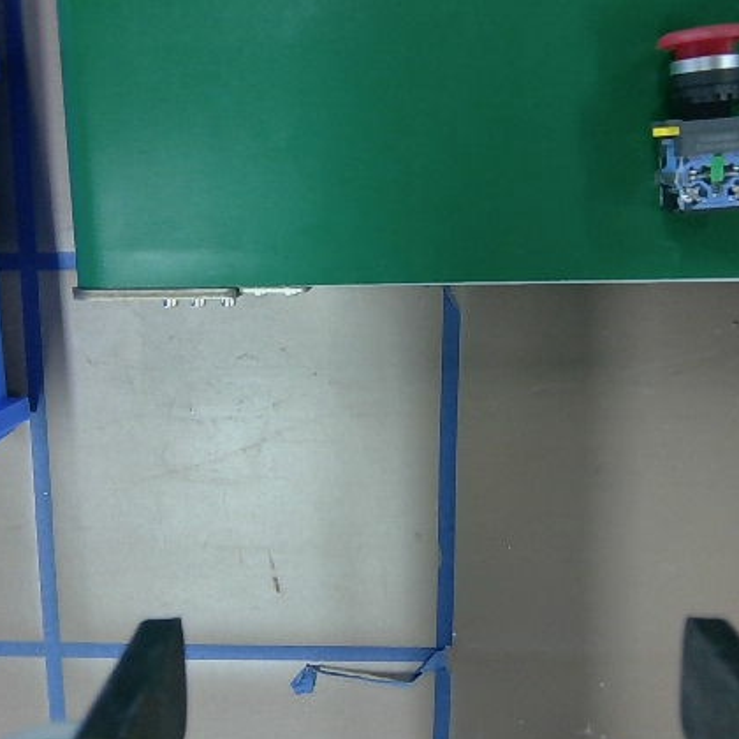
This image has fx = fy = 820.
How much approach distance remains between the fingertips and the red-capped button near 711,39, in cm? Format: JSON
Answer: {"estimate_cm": 21.9}
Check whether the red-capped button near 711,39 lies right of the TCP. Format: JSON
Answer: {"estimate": true}
